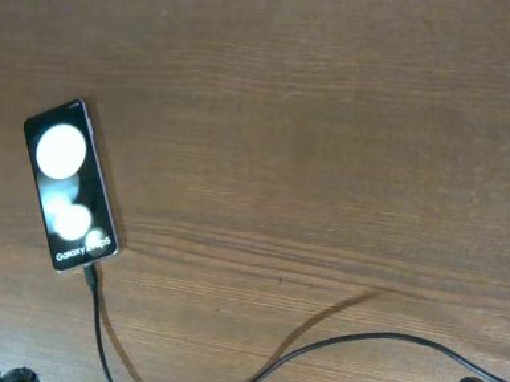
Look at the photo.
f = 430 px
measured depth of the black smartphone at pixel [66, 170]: 42.9 cm.
